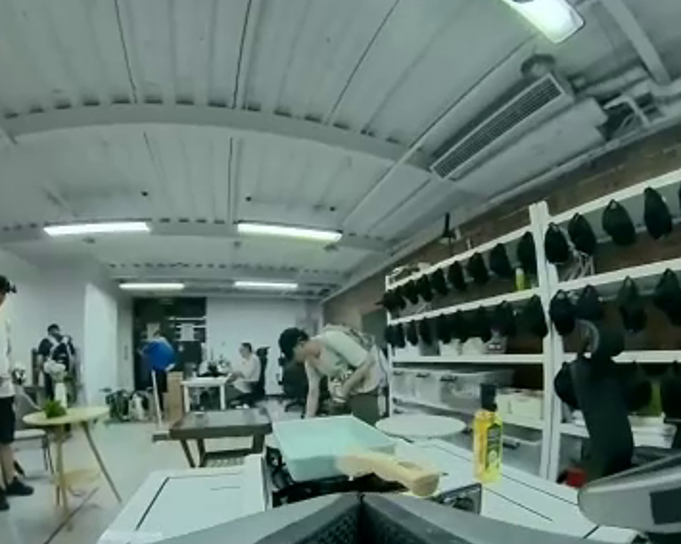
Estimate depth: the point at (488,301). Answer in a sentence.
The distance between the camera and the point at (488,301) comes out to 211 centimetres.
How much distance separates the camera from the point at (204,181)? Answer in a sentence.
The estimated depth of the point at (204,181) from the camera is 326 centimetres.
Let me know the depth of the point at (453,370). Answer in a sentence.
From the lens, the point at (453,370) is about 247 centimetres away.
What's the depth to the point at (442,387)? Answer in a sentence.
The photo places the point at (442,387) at a depth of 233 centimetres.
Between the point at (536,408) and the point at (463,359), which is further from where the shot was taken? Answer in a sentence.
When the point at (463,359) and the point at (536,408) are compared by camera distance, the farther is the point at (463,359).
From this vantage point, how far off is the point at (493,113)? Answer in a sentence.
The point at (493,113) sits 208 centimetres from the camera.
